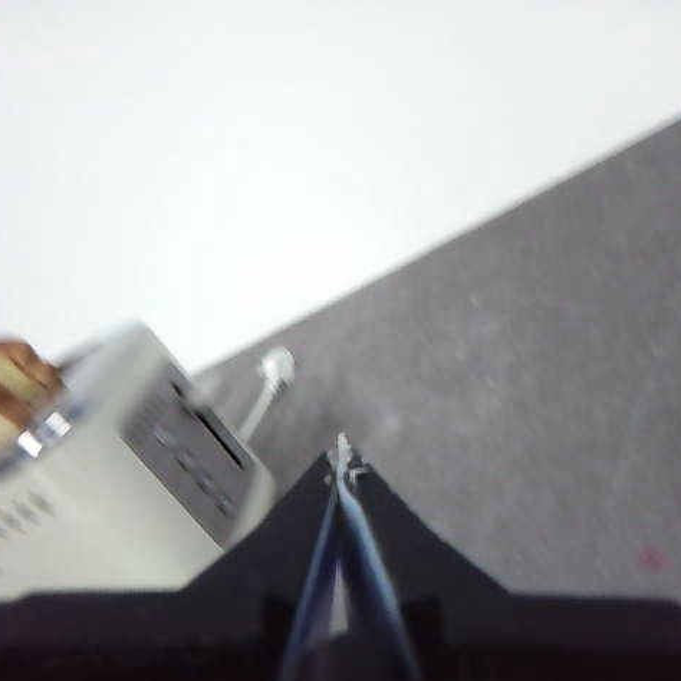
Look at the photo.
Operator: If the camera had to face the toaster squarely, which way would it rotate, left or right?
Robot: left
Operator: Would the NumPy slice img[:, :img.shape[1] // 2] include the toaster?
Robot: yes
